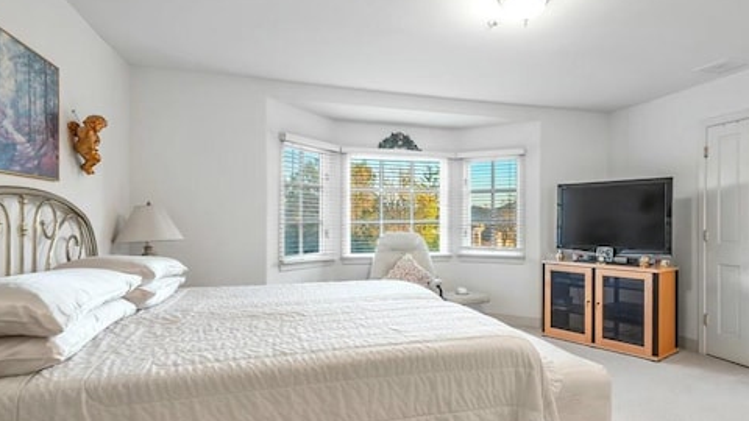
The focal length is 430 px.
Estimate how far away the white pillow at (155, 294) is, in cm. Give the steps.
Edges: (131, 302), (185, 277)
Actual size ~ 32.9 cm
Size in pixels = sqrt((185 - 131)**2 + (302 - 277)**2) = 60 px
Depth = focal length * actual size / size in pixels = 430 * 32.9 / 60 = 235.8 cm
